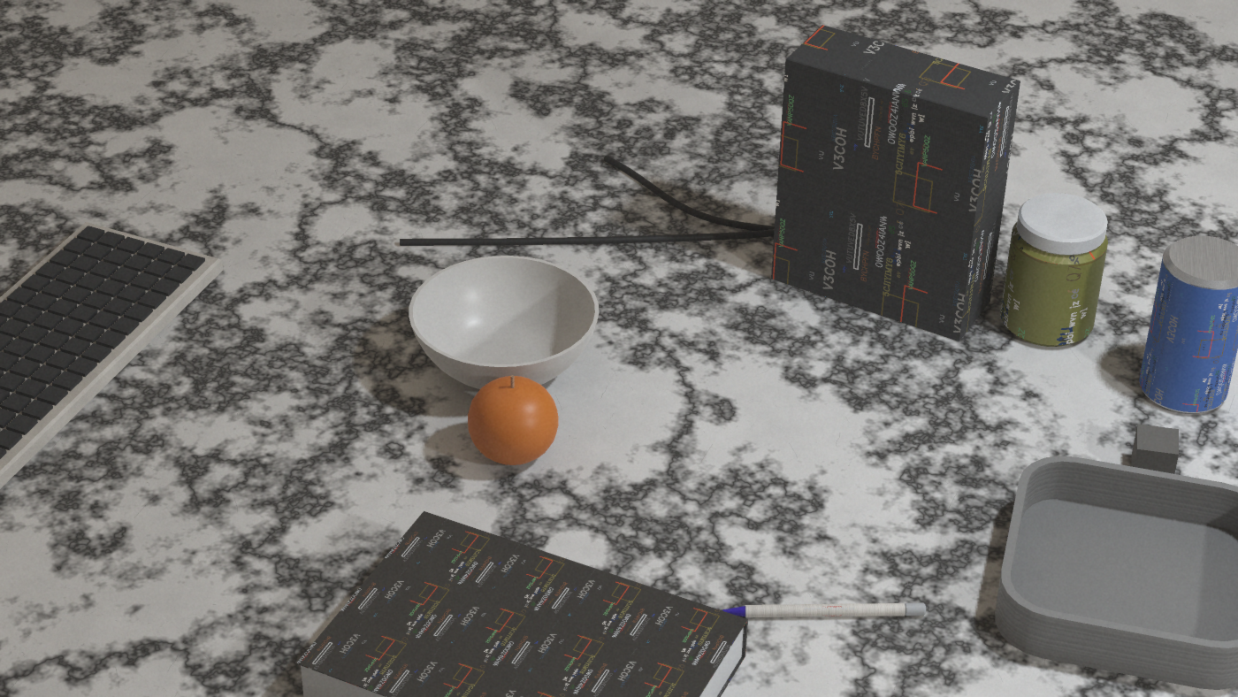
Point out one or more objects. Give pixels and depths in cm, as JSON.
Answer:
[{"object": "bowl", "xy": [503, 318], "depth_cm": 177.8}, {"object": "box", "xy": [891, 179], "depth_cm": 173.2}]

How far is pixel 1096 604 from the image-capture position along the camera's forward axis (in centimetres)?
154.0

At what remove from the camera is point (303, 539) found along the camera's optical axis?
158.6 centimetres

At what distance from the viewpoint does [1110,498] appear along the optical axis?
5.303ft

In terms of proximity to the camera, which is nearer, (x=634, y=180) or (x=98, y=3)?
(x=634, y=180)

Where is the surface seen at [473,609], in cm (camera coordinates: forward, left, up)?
(148.2, 9.4, -17.0)

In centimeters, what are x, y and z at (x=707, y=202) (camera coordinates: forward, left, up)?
(193.4, -7.5, 12.3)

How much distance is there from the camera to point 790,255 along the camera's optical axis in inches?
71.73

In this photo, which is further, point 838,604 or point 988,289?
point 988,289

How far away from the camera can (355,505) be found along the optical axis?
1.61 m

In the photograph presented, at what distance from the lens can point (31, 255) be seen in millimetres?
1858

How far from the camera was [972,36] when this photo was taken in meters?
2.17

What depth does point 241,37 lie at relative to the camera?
215.1 cm

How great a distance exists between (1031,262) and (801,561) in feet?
1.07

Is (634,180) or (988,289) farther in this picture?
(634,180)

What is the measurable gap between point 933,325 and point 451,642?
523 mm

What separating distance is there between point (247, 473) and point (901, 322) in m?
0.53

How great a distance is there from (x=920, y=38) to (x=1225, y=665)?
0.86 metres
